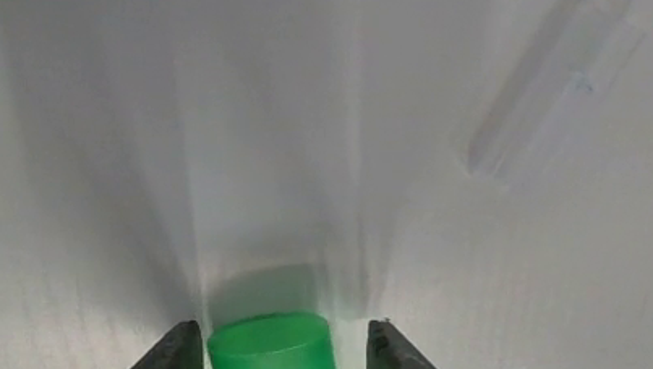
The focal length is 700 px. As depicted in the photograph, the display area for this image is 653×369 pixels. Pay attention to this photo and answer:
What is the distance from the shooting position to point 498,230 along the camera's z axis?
15.4 cm

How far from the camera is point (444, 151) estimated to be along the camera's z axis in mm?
144

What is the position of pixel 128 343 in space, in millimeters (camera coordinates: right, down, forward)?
(-43, 35, 146)

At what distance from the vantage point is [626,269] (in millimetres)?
165

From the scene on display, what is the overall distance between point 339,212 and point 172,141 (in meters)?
0.037

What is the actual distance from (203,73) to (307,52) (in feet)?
0.064

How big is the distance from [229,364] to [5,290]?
0.048 m

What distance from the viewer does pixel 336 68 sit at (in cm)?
13.3

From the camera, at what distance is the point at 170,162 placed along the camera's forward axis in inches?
5.24

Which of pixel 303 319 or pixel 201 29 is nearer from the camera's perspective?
pixel 201 29

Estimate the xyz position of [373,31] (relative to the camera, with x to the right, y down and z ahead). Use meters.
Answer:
(0.008, -0.028, 0.132)

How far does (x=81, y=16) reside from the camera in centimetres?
12.0

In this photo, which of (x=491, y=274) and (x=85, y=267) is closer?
(x=85, y=267)

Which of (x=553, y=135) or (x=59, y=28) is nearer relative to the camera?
(x=59, y=28)

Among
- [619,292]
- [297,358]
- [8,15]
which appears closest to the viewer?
[8,15]

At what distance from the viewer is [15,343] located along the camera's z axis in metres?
0.141

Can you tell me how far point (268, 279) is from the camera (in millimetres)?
147

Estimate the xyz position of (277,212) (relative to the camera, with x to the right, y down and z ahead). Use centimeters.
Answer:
(-1.0, 0.6, 14.2)

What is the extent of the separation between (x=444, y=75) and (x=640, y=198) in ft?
0.186

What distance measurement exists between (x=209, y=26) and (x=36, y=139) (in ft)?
0.125

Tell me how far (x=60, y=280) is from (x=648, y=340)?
0.464 feet

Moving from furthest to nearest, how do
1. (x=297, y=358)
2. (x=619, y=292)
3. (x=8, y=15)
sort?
(x=619, y=292)
(x=297, y=358)
(x=8, y=15)

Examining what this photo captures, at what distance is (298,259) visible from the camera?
147mm
